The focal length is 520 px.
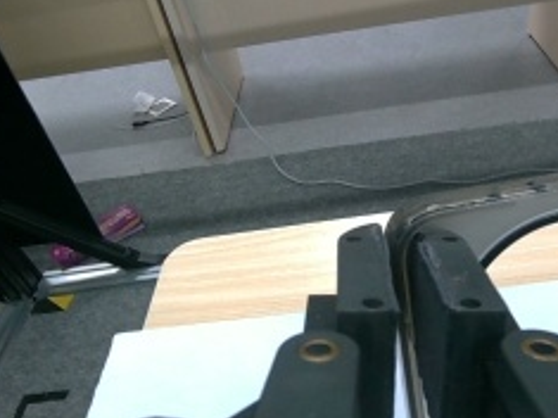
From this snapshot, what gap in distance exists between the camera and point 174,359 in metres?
0.280

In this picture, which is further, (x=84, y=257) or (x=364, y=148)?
(x=364, y=148)

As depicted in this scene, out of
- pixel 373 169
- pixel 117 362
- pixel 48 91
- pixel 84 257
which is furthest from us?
pixel 48 91

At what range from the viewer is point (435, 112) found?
5.417ft

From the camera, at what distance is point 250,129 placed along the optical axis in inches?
71.66

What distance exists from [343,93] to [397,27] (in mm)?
588

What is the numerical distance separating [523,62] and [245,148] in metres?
1.042

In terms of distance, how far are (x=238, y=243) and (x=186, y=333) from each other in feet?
0.307

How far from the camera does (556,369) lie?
61 mm

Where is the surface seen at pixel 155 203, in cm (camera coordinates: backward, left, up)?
(-159.7, 35.7, 1.6)

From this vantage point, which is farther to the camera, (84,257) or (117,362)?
(84,257)

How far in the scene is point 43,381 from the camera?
114.8 centimetres

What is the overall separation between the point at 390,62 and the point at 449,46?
0.830ft

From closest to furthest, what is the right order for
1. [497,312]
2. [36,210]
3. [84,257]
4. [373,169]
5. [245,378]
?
[497,312] → [245,378] → [36,210] → [84,257] → [373,169]

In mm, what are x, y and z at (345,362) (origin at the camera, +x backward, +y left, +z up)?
(-67, -9, -20)

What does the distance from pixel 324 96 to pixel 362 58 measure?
1.028 ft

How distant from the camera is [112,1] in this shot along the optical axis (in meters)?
1.451

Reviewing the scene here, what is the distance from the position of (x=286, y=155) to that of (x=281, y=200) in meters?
0.226

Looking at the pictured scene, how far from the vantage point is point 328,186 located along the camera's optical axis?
1481mm

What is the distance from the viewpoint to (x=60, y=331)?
125.3cm

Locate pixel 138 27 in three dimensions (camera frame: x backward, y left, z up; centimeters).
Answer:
(-149.3, 37.2, 49.3)

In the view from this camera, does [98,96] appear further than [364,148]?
Yes

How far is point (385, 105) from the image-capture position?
69.08 inches
